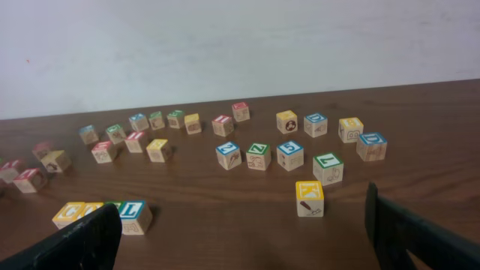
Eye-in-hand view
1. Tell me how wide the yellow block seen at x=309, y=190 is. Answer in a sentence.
The yellow block seen at x=309, y=190 has a width of 1.2 inches.
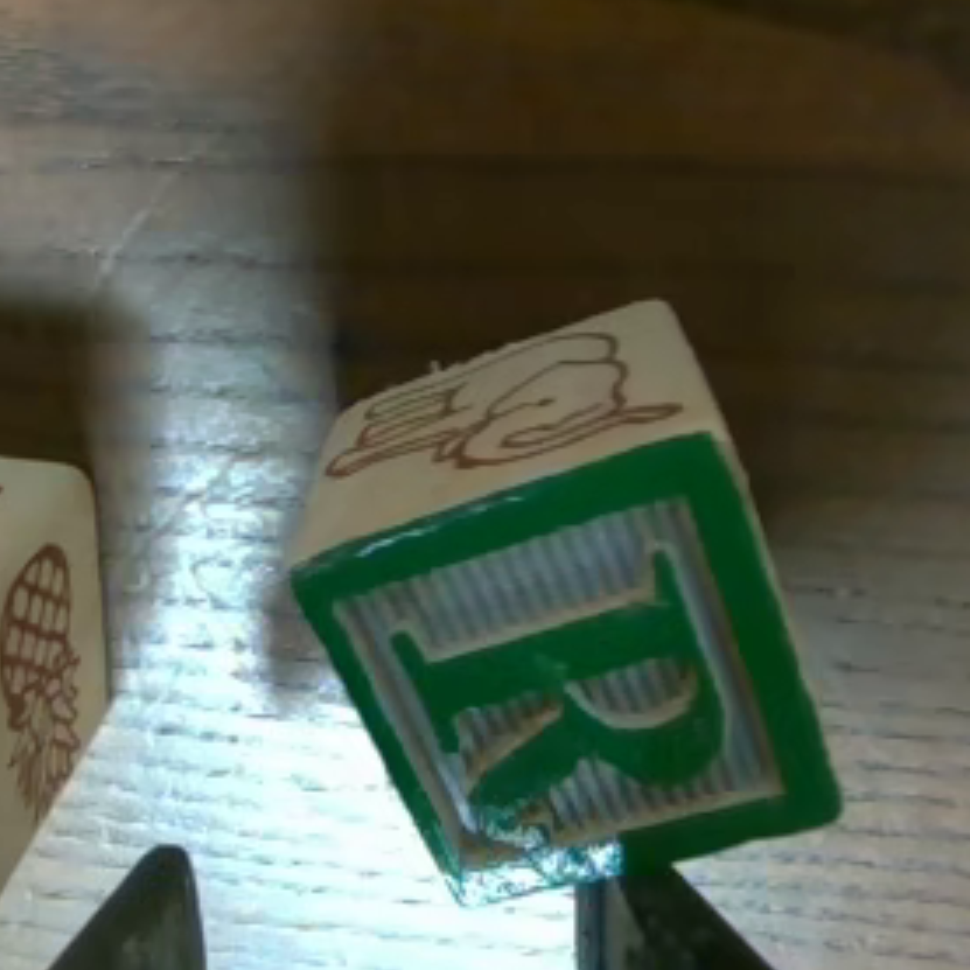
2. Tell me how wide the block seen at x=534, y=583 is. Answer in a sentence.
The block seen at x=534, y=583 has a width of 1.1 inches.
